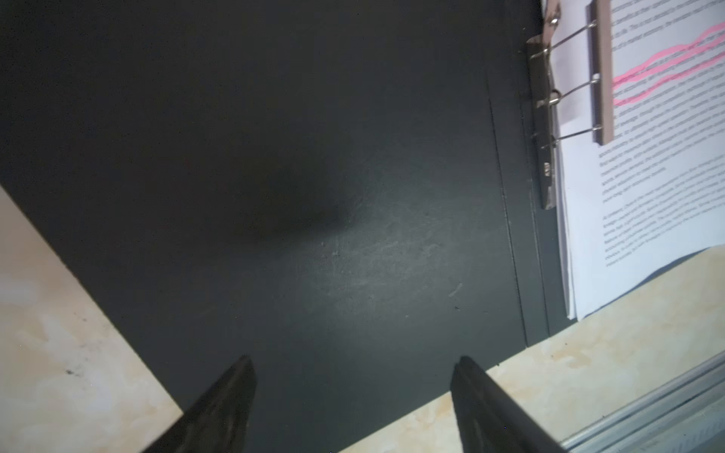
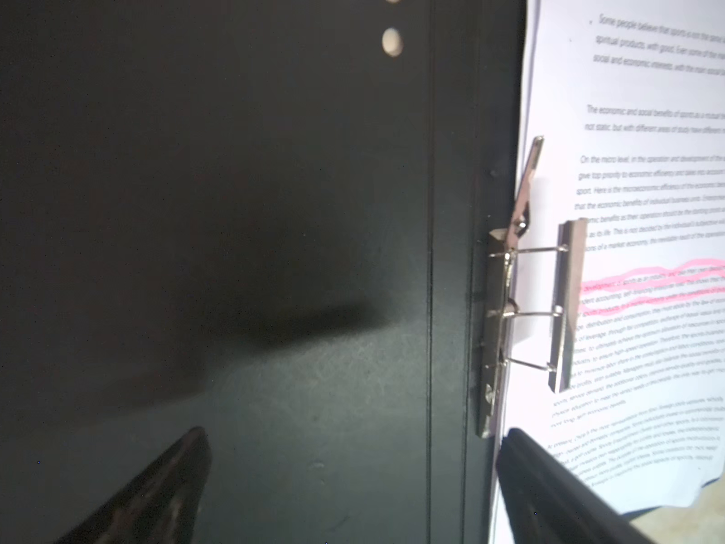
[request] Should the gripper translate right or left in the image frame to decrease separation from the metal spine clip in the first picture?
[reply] right
